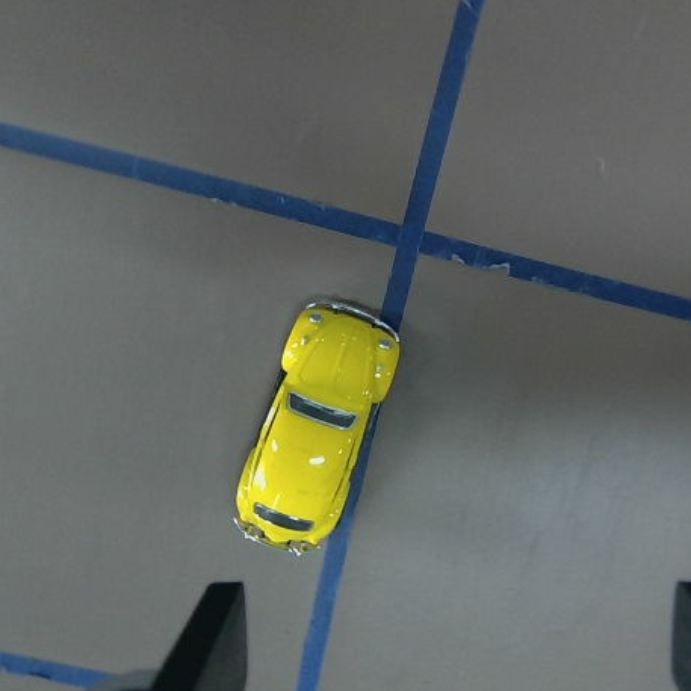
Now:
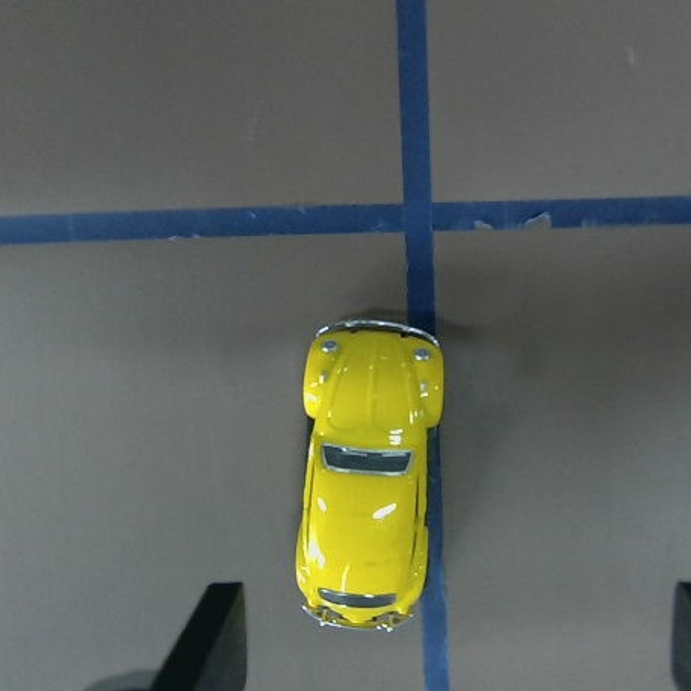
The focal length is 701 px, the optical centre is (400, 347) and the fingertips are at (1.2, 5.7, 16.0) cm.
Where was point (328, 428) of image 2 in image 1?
[297, 380]
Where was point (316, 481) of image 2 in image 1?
[277, 419]
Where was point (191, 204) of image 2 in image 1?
[236, 178]
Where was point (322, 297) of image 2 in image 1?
[318, 279]
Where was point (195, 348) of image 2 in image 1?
[208, 289]
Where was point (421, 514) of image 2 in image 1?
[350, 467]
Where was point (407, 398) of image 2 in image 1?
[364, 375]
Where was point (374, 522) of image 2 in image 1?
[313, 461]
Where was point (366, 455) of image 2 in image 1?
[321, 409]
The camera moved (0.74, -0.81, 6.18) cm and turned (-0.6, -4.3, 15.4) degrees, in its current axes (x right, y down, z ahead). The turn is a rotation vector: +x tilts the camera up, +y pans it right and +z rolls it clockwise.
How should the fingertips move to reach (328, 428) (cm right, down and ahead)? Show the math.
Same point in image 1: (297, 380)
Lens distortion: small
Without the rotation = (297, 380) rotated by (0.6, 4.3, -15.4) degrees = (361, 391)
Shift in y = 391 - 428 = -37 px
Pixels from centre = 391 - 347 = 44 px
Depth = (focal length * move down - pixels from centre * move ahead) / shift = (701 * (-0.81) - 44 * 6.18) / (-37) = (-567.81 - 271.92) / (-37) = -839.73 / (-37) = 22.7 cm
Right of the camera = (x - centre x) * depth / focal length = (328 - 400) * 22.7 / 701 = -2.3 cm
Down from the camera = (y - centre y) * depth / focal length = (428 - 347) * 22.7 / 701 = 2.6 cm
From the fingertips = (right, down, depth) - fingertips = (-2.3, 2.6, 22.7) - (1.2, 5.7, 16.0) = (-3.5, -3.1, 6.7) cm
If I closed now, would that point be between the fingertips? no
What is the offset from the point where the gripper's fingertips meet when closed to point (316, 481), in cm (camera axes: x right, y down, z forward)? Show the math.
Same point in image 1: (277, 419)
Lens distortion: small
Without the rotation = (277, 419) rotated by (0.6, 4.3, -15.4) degrees = (352, 434)
Shift in y = 434 - 481 = -47 px
Pixels from centre = 434 - 347 = 87 px
Depth = (focal length * move down - pixels from centre * move ahead) / shift = (701 * (-0.81) - 87 * 6.18) / (-47) = (-567.81 - 537.66) / (-47) = -1105.47 / (-47) = 23.5 cm
Right of the camera = (x - centre x) * depth / focal length = (316 - 400) * 23.5 / 701 = -2.8 cm
Down from the camera = (y - centre y) * depth / focal length = (481 - 347) * 23.5 / 701 = 4.5 cm
From the fingertips = (right, down, depth) - fingertips = (-2.8, 4.5, 23.5) - (1.2, 5.7, 16.0) = (-4.0, -1.2, 7.5) cm
If I closed now, would that point be between the fingertips? no
